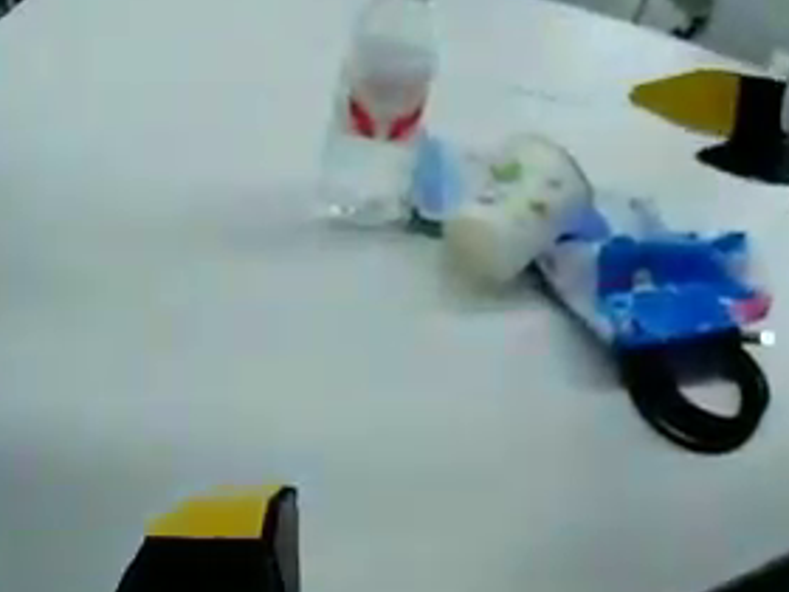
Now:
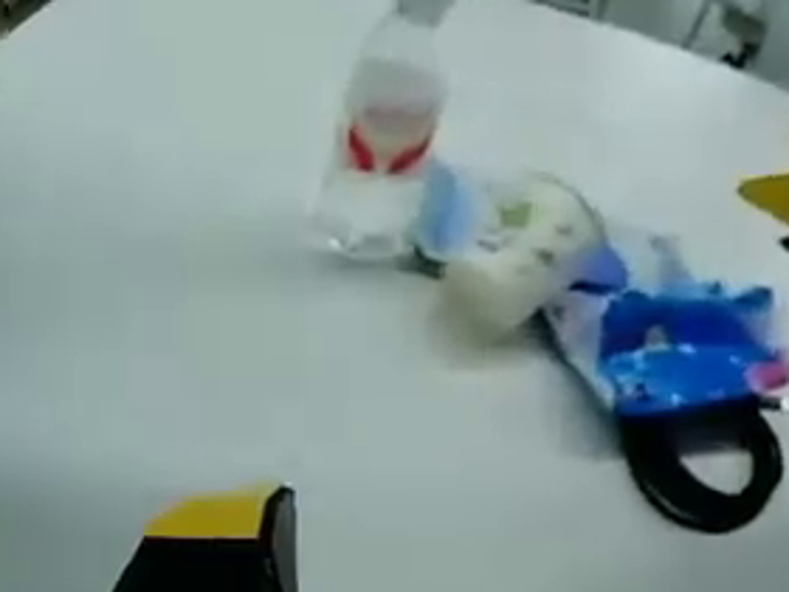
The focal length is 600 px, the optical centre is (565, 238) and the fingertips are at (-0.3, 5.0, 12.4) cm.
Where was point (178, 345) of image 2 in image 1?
[190, 314]
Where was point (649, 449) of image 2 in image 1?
[648, 379]
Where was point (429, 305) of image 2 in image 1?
[430, 262]
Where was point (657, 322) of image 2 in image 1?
[643, 265]
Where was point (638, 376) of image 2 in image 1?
[631, 313]
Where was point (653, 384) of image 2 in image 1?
[645, 319]
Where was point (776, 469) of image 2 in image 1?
[762, 397]
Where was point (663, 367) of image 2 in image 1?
[652, 305]
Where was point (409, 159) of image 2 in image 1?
[405, 126]
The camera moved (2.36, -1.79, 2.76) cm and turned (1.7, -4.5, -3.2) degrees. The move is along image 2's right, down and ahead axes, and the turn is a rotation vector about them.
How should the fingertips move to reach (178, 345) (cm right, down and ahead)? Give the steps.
Match in image 1: (190, 314)
Lens distortion: too large to triangulate
Depth ≈ 25.2 cm
Right of the camera ≈ -19.4 cm
Down from the camera ≈ 5.3 cm
Offset = (right, down, depth) − fingertips = (-19.4, 5.3, 25.2) − (-0.3, 5.0, 12.4) = (-19.1, 0.3, 12.8) cm
Is that point where the fingertips would close? no
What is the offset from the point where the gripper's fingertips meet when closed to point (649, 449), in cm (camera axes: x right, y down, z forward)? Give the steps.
Match in image 1: (648, 379)
Lens distortion: too large to triangulate
Depth ≈ 30.9 cm
Right of the camera ≈ 4.6 cm
Down from the camera ≈ 11.4 cm
Offset = (right, down, depth) − fingertips = (4.6, 11.4, 30.9) − (-0.3, 5.0, 12.4) = (4.9, 6.4, 18.5) cm
Is that point where the fingertips would close? no
